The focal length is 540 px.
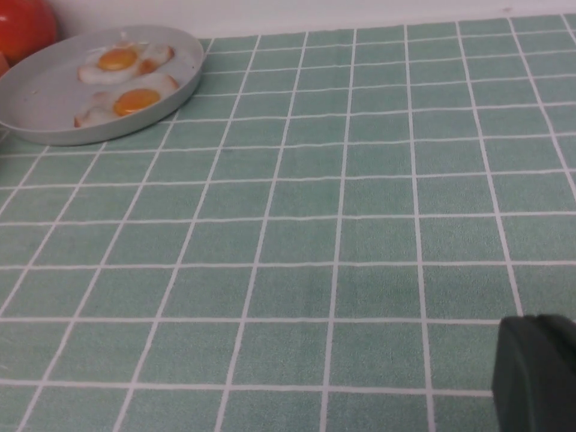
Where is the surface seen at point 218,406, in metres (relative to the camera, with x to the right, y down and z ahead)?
(-0.033, 0.090, 0.259)

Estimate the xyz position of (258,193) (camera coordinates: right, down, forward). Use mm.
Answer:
(-20, -15, 371)

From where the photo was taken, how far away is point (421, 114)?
0.410 meters

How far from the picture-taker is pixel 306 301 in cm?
29.7

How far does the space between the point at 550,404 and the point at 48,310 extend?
299 mm

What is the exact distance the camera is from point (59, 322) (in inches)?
12.30

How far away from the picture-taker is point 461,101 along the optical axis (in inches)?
16.39

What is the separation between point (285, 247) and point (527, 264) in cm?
13.8

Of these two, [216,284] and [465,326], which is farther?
[216,284]

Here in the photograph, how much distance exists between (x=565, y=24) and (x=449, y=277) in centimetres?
32.0

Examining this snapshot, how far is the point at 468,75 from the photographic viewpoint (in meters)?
0.442

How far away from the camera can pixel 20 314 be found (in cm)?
32.2

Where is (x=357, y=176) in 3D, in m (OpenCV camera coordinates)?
(0.047, -0.027, 0.369)

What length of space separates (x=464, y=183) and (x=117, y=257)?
0.734 feet

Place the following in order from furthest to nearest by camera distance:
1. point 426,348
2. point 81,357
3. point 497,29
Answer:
point 497,29 → point 81,357 → point 426,348

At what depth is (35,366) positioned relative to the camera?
0.292 metres

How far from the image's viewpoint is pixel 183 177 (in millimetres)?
397

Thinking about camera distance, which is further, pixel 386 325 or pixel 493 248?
pixel 493 248

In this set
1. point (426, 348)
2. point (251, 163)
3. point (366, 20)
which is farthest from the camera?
point (366, 20)

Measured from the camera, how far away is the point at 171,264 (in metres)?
0.333

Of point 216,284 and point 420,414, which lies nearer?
point 420,414

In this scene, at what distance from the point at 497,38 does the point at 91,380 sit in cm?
42.3

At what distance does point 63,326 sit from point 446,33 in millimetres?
403
